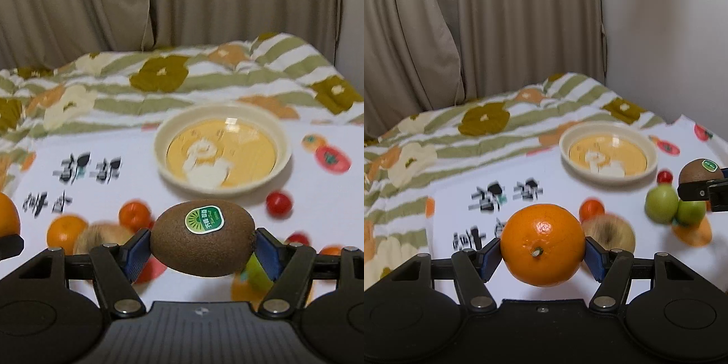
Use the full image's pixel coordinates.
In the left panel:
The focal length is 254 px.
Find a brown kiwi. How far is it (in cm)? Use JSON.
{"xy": [202, 239], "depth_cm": 11.8}
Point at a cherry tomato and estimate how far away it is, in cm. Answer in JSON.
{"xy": [279, 202], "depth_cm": 28.1}
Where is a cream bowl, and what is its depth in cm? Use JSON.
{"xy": [282, 140], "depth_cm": 35.2}
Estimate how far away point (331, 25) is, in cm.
108.1
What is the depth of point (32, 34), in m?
1.105
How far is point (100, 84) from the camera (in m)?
0.970
